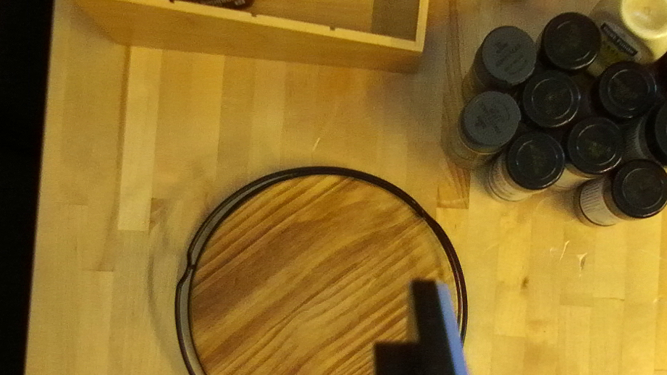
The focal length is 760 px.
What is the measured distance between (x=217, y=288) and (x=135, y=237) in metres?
0.093

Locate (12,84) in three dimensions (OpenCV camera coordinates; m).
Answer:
(-0.380, -0.121, 0.924)

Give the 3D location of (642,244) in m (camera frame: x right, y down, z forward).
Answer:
(0.271, 0.050, 0.661)

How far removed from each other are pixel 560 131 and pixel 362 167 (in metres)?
0.180

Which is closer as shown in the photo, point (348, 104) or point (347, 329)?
point (347, 329)

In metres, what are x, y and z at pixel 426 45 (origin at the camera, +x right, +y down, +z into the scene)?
(0.083, -0.125, 0.688)

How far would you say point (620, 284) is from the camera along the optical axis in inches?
25.89

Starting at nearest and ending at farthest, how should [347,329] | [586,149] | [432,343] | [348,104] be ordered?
1. [432,343]
2. [586,149]
3. [347,329]
4. [348,104]

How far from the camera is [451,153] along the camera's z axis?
0.668 m

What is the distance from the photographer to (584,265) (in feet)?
2.167

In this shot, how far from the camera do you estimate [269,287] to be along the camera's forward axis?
25.35 inches

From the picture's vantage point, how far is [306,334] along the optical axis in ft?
2.093

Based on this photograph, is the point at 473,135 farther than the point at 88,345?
No

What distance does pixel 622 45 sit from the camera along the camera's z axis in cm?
56.7

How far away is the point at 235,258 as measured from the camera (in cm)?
64.8

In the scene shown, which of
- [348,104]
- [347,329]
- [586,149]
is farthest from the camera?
[348,104]

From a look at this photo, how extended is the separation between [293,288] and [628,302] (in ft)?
0.963

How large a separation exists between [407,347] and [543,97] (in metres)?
0.469

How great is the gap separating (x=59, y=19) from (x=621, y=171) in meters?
0.495

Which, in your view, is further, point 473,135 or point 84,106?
point 84,106

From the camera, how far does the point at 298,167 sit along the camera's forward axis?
680 mm

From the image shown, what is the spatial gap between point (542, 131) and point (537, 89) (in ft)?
0.102

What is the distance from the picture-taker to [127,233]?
679 millimetres
